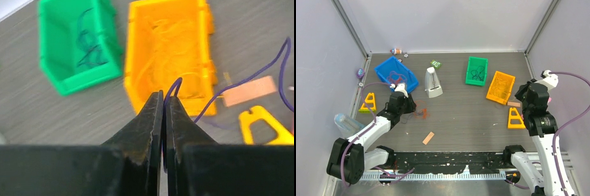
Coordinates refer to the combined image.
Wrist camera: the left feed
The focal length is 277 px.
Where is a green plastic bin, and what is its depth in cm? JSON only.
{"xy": [51, 42], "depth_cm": 48.5}
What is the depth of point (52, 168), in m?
0.033
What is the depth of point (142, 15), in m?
0.444
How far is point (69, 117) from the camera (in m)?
0.492
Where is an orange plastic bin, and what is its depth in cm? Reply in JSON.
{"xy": [134, 42], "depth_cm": 41.3}
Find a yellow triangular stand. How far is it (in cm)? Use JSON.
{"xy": [259, 125], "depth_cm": 38.2}
